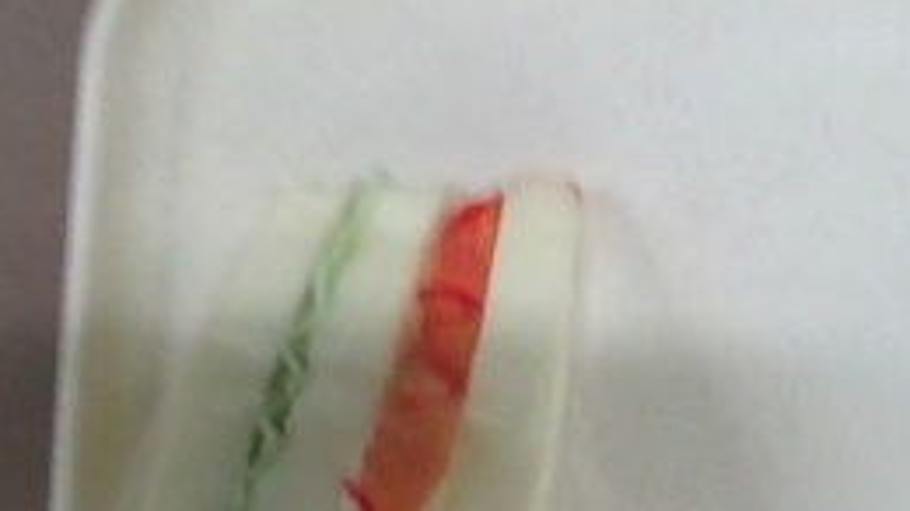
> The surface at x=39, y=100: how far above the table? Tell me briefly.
The surface at x=39, y=100 is 0.0 centimeters above the table.
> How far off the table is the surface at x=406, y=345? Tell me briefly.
Relative to the table, the height of the surface at x=406, y=345 is 2.6 centimeters.
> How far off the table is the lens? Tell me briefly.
The lens's height over the table is 20.5 centimeters.
